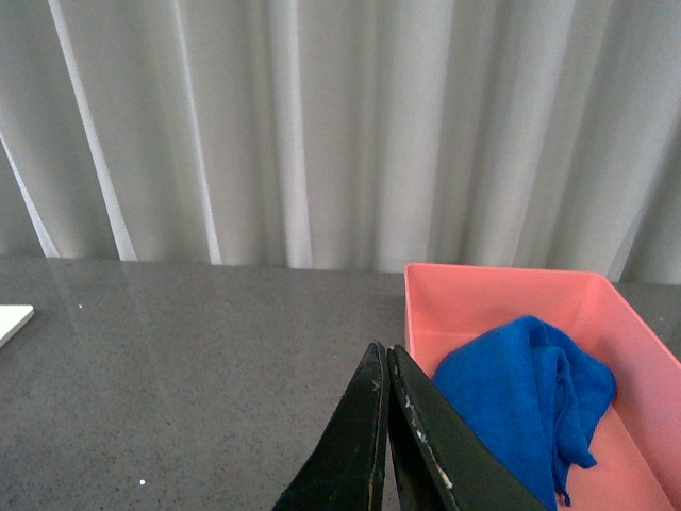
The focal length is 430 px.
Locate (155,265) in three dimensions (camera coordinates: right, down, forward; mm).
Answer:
(-324, 9, 740)

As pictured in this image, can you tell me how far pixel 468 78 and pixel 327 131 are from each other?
208 millimetres

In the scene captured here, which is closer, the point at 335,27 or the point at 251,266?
the point at 335,27

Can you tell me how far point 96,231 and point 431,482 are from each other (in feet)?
2.788

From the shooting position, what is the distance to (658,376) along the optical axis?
15.56 inches

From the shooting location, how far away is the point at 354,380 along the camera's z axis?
8.3 cm

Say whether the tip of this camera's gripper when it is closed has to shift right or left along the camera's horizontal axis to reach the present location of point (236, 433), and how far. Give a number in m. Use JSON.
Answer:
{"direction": "left", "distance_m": 0.115}

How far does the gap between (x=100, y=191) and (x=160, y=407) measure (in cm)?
42.6

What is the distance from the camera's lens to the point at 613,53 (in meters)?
0.549

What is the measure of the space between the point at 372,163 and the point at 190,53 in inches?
11.72

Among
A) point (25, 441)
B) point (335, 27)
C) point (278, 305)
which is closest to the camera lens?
point (25, 441)

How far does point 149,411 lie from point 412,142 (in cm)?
48.5

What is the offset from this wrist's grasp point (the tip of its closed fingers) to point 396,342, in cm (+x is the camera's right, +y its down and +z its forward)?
(6.6, 8.6, 46.4)

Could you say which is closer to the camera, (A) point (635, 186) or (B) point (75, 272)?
(A) point (635, 186)

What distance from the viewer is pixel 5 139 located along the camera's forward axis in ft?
2.117

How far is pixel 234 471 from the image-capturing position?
39.9 cm

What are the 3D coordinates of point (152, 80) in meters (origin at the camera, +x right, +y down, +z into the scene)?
(-0.280, -0.269, 0.626)

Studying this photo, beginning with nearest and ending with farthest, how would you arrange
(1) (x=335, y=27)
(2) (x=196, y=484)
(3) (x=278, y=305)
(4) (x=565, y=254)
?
(2) (x=196, y=484) → (1) (x=335, y=27) → (3) (x=278, y=305) → (4) (x=565, y=254)

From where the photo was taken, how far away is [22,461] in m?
0.407

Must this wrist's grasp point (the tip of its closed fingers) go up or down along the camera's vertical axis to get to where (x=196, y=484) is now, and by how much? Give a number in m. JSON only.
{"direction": "down", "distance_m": 0.184}

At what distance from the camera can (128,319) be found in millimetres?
603

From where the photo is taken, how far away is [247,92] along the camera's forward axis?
0.626 metres

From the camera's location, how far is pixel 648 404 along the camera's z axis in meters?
0.406

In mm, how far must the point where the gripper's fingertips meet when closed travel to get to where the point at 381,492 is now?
40

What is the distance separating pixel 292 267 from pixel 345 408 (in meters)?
0.687

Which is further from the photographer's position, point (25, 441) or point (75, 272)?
point (75, 272)

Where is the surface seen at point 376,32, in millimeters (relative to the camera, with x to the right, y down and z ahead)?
(47, -305, 563)
